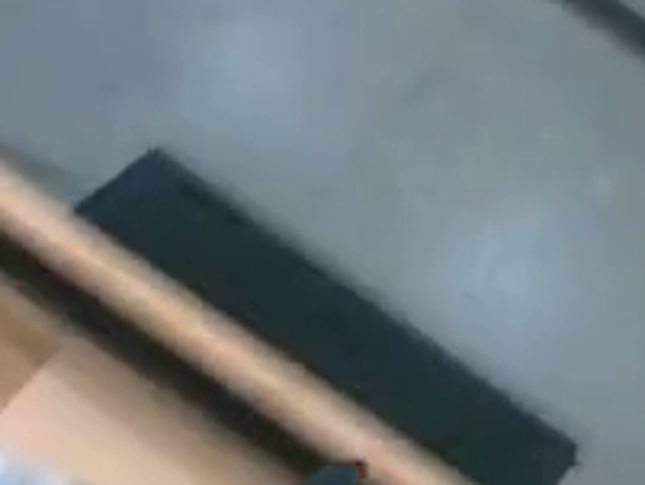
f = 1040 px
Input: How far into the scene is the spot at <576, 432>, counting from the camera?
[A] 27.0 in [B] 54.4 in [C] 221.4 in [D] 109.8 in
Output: [B]
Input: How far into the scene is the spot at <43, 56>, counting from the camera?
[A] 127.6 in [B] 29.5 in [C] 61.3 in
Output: [C]
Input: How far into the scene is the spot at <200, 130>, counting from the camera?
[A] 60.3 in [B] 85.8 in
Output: [A]
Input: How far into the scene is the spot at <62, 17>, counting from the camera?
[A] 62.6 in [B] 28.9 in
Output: [A]
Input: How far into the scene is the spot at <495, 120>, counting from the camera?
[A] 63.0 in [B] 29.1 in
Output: [A]
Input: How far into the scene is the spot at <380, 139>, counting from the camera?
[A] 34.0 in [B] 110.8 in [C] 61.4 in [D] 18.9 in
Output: [C]
